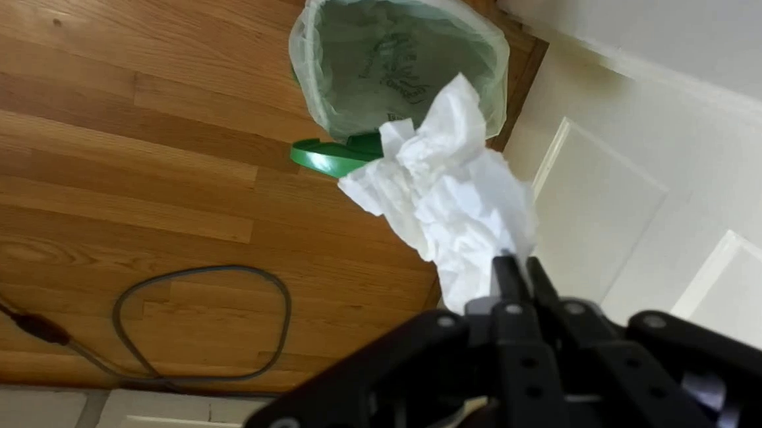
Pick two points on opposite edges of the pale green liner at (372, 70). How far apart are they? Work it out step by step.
Real size ≈ 28.9 cm
Edge pixels: (294, 70), (507, 70)
Size in the image = 507 - 294 = 213 px
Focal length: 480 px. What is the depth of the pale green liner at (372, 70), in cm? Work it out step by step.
Distance = focal length · real size / size in the image = 480 · 28.9 / 213 = 65.1 cm
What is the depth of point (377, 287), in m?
1.104
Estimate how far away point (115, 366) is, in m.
1.050
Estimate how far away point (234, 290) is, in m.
1.019
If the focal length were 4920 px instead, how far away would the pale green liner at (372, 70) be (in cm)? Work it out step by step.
Distance = focal length · real size / size in the image = 4920 · 28.9 / 213 = 667.5 cm
